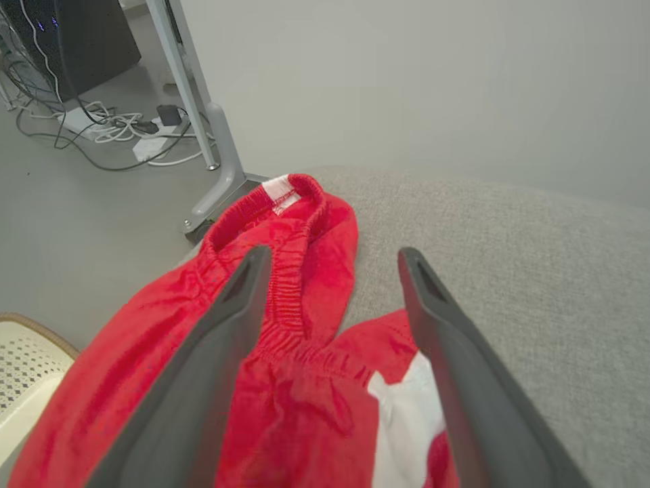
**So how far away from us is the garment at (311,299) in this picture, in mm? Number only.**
177

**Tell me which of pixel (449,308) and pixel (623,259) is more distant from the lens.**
pixel (623,259)

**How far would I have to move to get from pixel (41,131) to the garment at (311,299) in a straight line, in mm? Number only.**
1611

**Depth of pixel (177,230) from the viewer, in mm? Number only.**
823

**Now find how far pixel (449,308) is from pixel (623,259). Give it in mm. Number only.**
186

